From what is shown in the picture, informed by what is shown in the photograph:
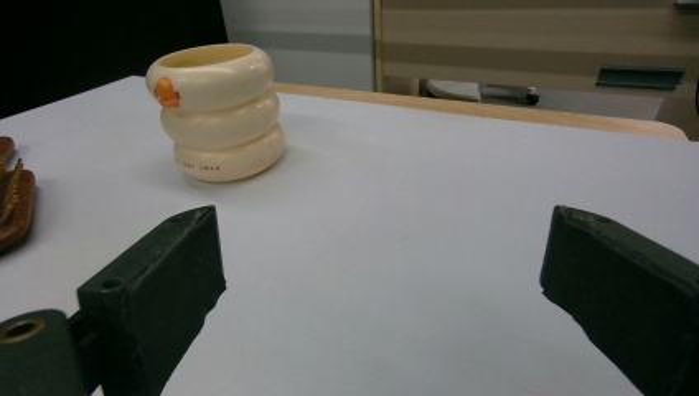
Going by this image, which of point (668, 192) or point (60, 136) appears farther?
point (60, 136)

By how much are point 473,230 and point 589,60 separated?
1.27 metres

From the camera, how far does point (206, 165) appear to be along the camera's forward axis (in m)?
0.30

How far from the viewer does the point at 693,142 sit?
320 mm

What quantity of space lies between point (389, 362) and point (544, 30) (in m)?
1.35

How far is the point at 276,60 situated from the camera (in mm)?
1641

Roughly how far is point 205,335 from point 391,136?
0.850ft

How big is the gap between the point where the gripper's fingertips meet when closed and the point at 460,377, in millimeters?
100

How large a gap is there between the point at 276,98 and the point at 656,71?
4.363 feet

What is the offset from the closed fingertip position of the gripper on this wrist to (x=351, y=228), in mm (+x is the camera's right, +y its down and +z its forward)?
(-6, 15, 142)

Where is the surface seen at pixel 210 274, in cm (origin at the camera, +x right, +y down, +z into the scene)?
(-3.2, 1.8, 8.3)

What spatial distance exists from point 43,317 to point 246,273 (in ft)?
0.56

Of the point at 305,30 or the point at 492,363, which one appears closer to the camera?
the point at 492,363

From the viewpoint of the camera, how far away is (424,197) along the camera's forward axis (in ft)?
0.92

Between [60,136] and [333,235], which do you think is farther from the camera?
[60,136]

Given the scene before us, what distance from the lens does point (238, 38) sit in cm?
166.6

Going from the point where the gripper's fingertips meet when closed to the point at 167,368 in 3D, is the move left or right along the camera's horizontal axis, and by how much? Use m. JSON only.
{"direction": "left", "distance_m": 0.043}

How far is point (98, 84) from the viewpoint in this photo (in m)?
1.33

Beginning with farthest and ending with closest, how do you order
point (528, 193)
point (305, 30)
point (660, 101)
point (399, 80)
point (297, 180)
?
point (399, 80)
point (305, 30)
point (660, 101)
point (297, 180)
point (528, 193)

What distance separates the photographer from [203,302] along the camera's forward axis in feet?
0.26

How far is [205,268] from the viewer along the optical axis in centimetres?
8.1

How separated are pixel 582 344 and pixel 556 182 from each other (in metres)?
0.15

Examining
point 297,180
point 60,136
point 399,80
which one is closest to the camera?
point 297,180

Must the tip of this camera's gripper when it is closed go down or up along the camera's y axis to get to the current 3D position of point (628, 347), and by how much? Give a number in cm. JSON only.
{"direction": "down", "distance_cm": 2.4}

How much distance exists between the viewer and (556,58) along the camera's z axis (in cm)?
122.0

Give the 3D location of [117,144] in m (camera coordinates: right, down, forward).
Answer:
(-0.260, -0.060, 0.401)

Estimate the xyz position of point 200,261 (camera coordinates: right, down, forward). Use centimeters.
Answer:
(-3.3, 1.4, 7.9)
